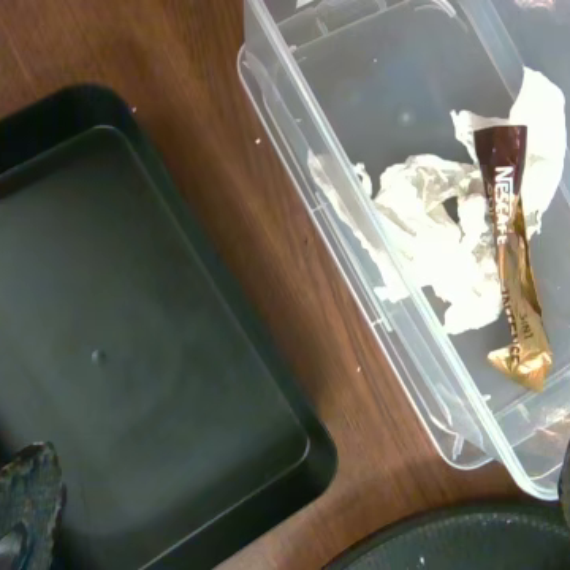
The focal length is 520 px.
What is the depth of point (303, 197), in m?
0.343
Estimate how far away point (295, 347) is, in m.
0.338
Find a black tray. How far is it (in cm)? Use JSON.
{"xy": [27, 301], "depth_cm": 30.9}
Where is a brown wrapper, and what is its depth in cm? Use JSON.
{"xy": [524, 358], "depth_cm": 33.8}
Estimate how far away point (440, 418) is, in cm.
35.0
